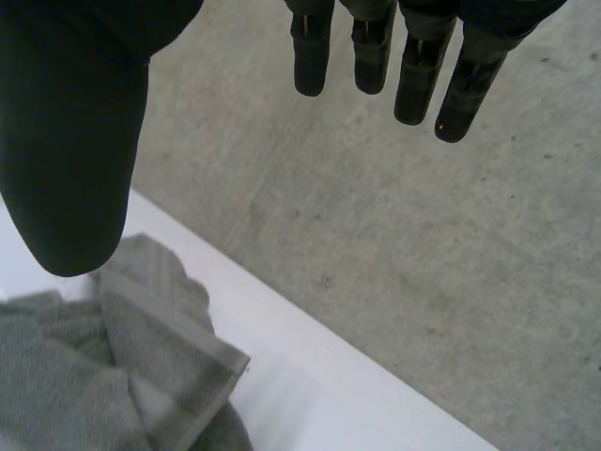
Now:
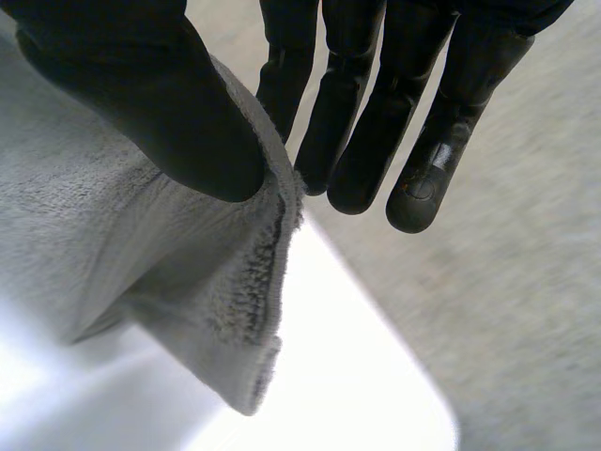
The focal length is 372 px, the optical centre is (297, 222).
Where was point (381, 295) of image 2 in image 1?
[395, 361]
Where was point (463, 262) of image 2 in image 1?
[461, 301]
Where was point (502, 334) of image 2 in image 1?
[525, 359]
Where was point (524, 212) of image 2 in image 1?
[496, 237]
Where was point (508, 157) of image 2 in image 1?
[462, 192]
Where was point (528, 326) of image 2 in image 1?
[544, 342]
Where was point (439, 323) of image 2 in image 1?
[461, 370]
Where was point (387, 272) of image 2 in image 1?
[392, 335]
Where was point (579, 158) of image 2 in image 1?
[523, 175]
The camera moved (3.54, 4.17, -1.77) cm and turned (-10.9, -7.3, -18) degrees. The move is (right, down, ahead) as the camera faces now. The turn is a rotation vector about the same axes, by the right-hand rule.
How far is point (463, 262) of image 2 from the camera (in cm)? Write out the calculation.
Match in image 1: (461, 301)
Lens distortion: small
Corrected for the turn = (461, 301) rotated by (10.9, 7.3, 18) degrees = (490, 288)
Parallax in x = 490 - 463 = 27 px
Pixels from centre = 490 - 297 = 193 px
Depth = (focal length * move right - pixels from centre * move ahead) / parallax = (372 * 3.54 - 193 * (-1.77)) / 27 = (1316.88 - (-341.61)) / 27 = 1658.49 / 27 = 61.4 cm
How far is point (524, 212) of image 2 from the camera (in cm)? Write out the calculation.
Match in image 1: (496, 237)
Lens distortion: small
Corrected for the turn = (496, 237) rotated by (10.9, 7.3, 18) degrees = (555, 239)
Parallax in x = 555 - 524 = 31 px
Pixels from centre = 555 - 297 = 258 px
Depth = (focal length * move right - pixels from centre * move ahead) / parallax = (372 * 3.54 - 258 * (-1.77)) / 31 = (1316.88 - (-456.66)) / 31 = 1773.54 / 31 = 57.2 cm
